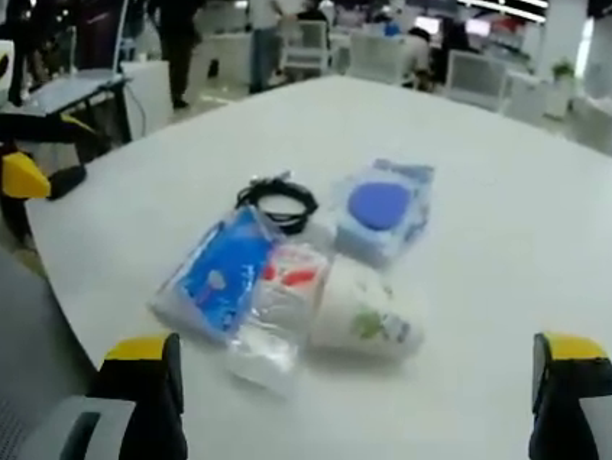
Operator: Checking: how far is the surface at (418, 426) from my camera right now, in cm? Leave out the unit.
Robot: 18.4
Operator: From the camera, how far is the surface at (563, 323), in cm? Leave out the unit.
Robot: 23.2
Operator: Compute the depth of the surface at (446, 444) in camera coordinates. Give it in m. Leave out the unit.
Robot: 0.168
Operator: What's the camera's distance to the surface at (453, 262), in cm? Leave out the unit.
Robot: 32.0
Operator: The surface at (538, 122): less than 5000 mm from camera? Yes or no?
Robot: Yes
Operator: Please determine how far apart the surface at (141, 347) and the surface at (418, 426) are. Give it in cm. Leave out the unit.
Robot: 19.5
